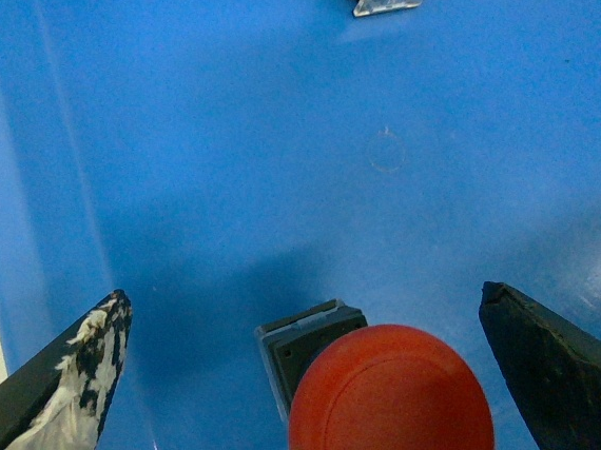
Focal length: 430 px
What translation of the gripper, in its own frame, lands the fingertips on the shallow blue tray located at (191, 155), in meters? Roughly is fine. Answer in JSON. Positive means left and down and forward.
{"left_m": 0.04, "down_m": -0.01, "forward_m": 0.07}
Could you estimate how far the red button located at (390, 388) is from the camera, in meters? Roughly is fine. Answer in JSON.
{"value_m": 0.07}
For alignment with the red button located at (390, 388), would you move the gripper left or right? Answer in JSON.
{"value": "right"}
